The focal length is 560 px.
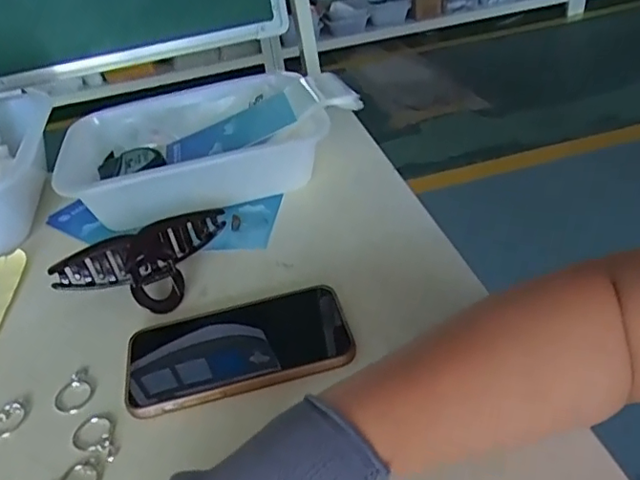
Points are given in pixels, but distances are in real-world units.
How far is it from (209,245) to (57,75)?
1.988ft

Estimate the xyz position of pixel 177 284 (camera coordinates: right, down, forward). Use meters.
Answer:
(-0.110, 0.034, 0.434)

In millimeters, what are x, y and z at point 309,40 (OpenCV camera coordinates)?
(-17, -300, 851)

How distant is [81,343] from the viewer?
0.411m

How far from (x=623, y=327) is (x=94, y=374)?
0.330 m

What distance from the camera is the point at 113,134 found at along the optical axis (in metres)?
0.620

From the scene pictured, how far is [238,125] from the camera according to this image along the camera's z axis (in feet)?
1.898

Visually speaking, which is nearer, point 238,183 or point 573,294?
point 573,294

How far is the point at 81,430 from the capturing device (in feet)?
1.138

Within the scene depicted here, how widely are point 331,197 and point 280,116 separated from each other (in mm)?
94

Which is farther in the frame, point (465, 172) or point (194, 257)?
point (465, 172)

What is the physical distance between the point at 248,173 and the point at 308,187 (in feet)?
0.212

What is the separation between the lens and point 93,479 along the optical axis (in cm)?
32.0

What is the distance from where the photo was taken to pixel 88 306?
0.440m

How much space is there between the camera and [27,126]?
0.596 meters

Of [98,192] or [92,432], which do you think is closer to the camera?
[92,432]

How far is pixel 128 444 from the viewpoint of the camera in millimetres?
335

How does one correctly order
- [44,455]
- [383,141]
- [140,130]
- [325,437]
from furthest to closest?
[383,141] > [140,130] > [44,455] > [325,437]

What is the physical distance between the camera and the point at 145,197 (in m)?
0.507

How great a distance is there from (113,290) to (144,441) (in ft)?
0.504

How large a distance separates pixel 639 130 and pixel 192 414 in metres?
2.698

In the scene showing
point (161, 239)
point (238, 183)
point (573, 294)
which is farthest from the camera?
point (238, 183)

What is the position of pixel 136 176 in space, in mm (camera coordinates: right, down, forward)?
(-159, -55, 487)
